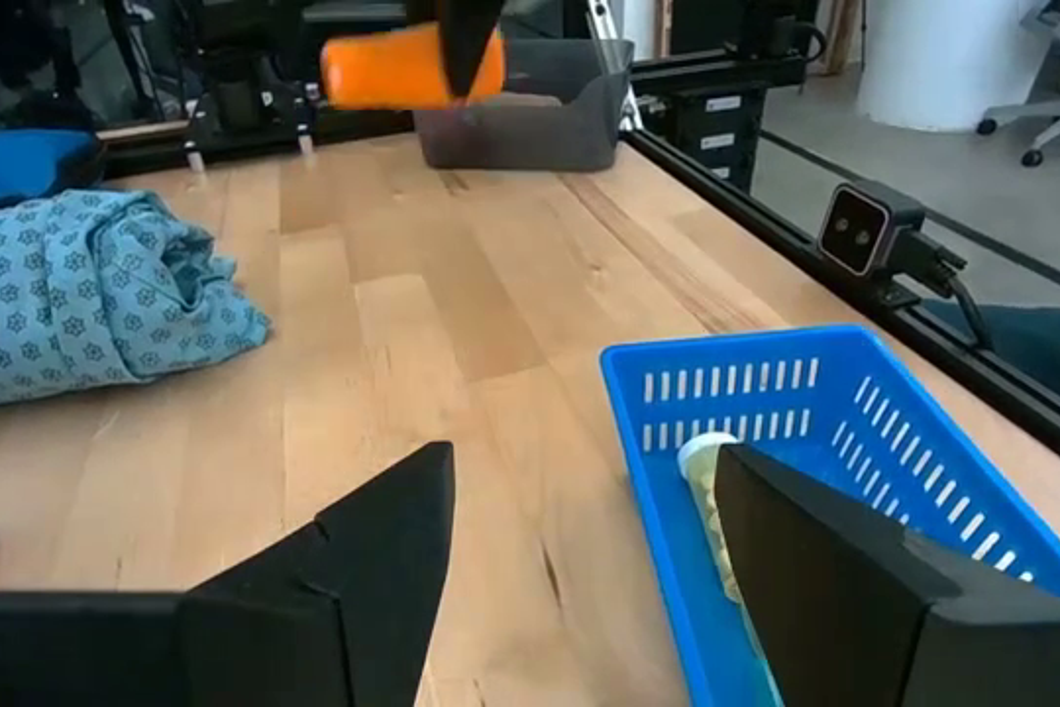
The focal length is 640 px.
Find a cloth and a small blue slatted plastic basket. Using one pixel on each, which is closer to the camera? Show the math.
Cloth: at (65, 293), depth ≈ 33.2 cm
Small blue slatted plastic basket: at (805, 391), depth ≈ 29.2 cm
Comparison: 29.2 < 33.2
Closer: small blue slatted plastic basket
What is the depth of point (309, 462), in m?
0.331
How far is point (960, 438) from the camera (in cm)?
22.1
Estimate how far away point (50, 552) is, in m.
0.294
